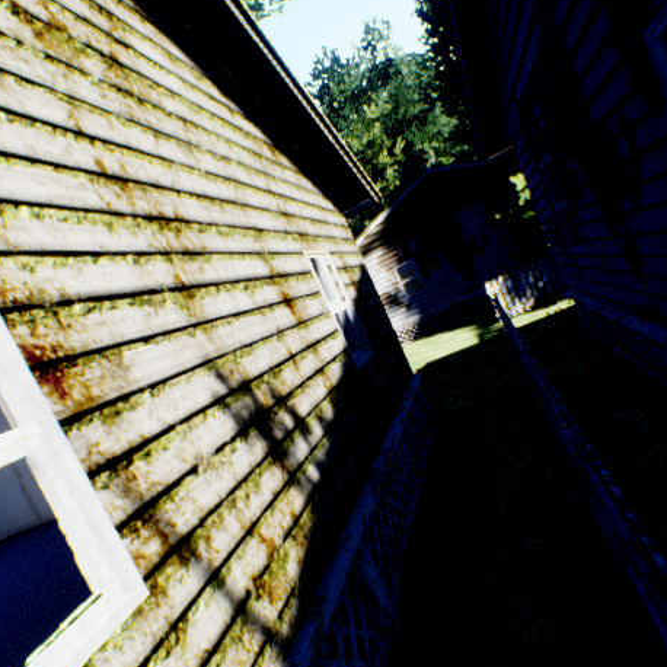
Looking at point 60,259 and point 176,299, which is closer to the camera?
point 60,259

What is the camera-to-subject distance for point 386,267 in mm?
21731

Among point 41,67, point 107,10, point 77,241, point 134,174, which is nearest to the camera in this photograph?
point 77,241

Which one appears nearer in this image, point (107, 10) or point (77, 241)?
point (77, 241)

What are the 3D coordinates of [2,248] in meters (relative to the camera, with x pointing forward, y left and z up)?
(2.04, 1.40, 0.35)

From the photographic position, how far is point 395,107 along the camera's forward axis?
2075 inches

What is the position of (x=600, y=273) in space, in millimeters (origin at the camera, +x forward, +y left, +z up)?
(6755, -3900, 862)

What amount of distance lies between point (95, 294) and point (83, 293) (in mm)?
70

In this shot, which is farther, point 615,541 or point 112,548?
point 615,541

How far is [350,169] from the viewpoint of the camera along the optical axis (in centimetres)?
813

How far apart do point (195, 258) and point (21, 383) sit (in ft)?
5.72

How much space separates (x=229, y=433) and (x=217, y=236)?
5.63ft

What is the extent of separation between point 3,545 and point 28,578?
17.8 feet

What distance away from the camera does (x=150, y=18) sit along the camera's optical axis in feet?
14.5

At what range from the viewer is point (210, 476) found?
2.58m

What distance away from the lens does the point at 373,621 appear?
3712 millimetres

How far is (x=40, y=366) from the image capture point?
1955 millimetres

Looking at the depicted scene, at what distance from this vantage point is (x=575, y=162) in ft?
19.2

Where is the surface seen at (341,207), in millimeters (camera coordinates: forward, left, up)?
(9024, -167, 2362)

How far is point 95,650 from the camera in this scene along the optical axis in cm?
164

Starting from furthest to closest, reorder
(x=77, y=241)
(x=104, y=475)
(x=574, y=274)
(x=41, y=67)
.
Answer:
(x=574, y=274), (x=41, y=67), (x=77, y=241), (x=104, y=475)

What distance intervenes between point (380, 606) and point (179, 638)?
2.31m

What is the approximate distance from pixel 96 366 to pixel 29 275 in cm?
48
